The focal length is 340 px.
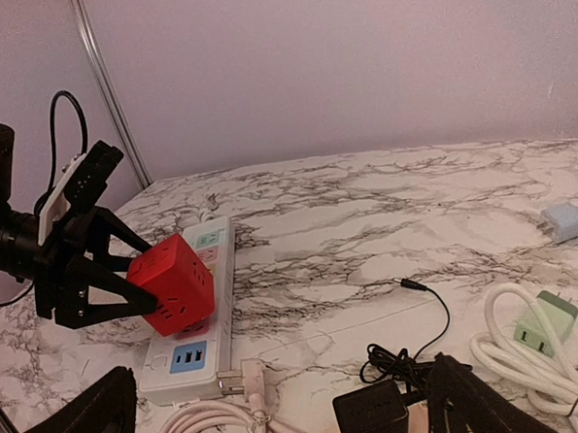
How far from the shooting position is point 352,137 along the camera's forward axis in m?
0.69

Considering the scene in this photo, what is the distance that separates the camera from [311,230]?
46.1 centimetres

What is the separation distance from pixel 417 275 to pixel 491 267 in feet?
0.26

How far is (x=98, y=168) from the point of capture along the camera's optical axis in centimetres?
21.0

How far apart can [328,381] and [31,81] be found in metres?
0.94

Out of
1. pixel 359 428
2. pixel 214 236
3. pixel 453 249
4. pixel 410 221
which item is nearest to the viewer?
pixel 359 428

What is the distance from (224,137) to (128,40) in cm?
40.4

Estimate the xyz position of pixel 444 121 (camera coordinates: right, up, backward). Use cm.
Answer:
(31.0, 18.7, -60.0)

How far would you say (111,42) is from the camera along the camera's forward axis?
78.4 centimetres

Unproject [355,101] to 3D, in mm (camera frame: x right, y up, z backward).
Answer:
(137, 235, -653)

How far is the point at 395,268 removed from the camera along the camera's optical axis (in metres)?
0.34

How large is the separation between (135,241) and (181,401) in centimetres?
15.4

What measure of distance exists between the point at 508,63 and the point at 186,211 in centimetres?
70.0

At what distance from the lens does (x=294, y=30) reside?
2.029 ft

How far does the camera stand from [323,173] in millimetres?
632

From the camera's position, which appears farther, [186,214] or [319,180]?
[186,214]

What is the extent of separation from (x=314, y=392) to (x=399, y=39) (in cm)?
59.9

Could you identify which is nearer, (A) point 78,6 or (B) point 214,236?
(B) point 214,236

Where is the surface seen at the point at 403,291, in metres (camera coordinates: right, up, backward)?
(0.113, -0.074, -0.312)

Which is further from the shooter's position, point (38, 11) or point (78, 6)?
point (78, 6)

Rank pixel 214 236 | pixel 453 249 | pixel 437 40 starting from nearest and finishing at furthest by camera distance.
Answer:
pixel 453 249 → pixel 214 236 → pixel 437 40

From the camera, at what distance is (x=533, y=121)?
519 millimetres

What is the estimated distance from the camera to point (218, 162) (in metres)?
0.86
